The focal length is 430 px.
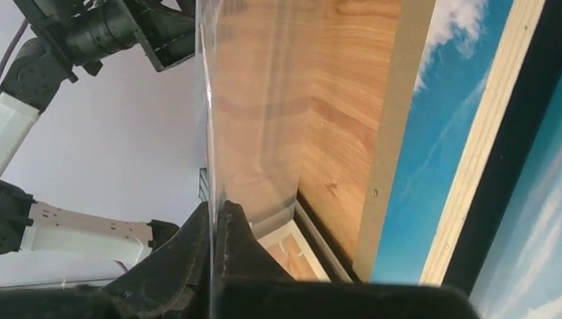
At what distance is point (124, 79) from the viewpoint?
35.46 inches

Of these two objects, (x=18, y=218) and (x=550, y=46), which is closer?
(x=550, y=46)

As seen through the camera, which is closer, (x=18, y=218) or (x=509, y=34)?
(x=509, y=34)

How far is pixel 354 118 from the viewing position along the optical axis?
1.176 ft

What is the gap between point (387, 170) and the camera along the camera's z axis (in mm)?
311

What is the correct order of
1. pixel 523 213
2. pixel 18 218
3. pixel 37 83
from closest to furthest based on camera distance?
pixel 523 213 → pixel 37 83 → pixel 18 218

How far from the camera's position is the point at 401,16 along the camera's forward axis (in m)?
0.293

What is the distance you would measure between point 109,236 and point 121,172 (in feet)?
1.143

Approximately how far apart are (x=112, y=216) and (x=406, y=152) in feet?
2.872

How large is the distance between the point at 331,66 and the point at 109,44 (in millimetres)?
254

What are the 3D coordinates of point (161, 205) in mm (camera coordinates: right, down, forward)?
(-296, 113, 1037)

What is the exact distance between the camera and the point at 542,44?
0.187m

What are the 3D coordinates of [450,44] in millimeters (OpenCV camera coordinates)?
(93, -64, 250)

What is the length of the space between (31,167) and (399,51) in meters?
0.873

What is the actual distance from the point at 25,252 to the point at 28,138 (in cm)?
28.4

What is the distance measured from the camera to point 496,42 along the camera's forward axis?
22.2 cm

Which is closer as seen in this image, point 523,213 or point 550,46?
point 550,46

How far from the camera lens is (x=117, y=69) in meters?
0.887

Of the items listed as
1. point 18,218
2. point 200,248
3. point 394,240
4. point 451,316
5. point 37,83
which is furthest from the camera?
point 18,218

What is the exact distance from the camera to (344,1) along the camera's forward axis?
0.372 meters

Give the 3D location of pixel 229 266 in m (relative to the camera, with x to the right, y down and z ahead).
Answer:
(-0.011, 0.022, 0.087)

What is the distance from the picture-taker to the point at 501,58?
193 mm

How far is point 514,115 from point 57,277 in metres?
1.080
